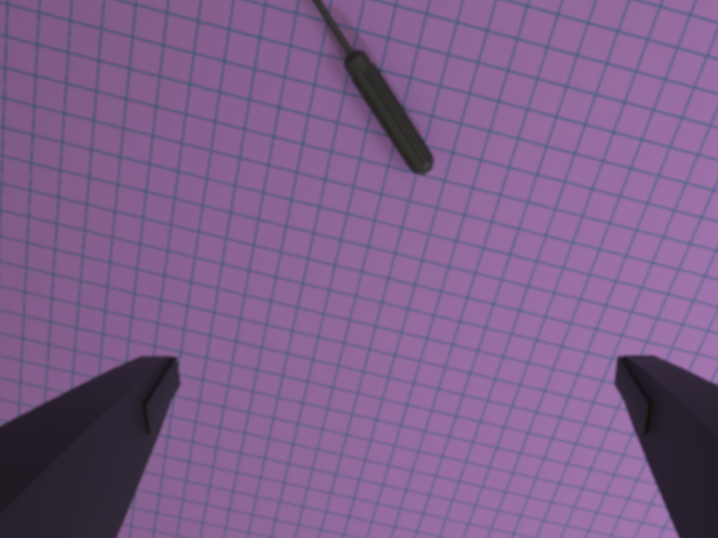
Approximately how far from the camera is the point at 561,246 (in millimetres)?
385

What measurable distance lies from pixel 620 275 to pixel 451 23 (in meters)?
0.160

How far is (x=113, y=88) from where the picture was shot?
0.374m

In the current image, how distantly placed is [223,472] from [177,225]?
6.38 inches

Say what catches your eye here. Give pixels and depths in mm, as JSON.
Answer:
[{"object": "screwdriver", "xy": [371, 85], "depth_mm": 351}]

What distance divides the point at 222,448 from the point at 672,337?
276mm

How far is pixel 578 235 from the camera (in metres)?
0.382

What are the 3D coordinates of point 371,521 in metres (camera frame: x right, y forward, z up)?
(0.008, 0.459, -0.163)

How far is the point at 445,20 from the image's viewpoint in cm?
35.0

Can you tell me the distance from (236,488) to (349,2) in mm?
295

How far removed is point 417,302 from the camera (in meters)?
0.402

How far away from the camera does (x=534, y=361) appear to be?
1.346 feet

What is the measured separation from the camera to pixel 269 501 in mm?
459

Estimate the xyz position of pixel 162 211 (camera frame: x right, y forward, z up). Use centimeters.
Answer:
(-10.5, 39.5, 3.1)

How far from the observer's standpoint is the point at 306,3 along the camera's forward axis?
13.87 inches
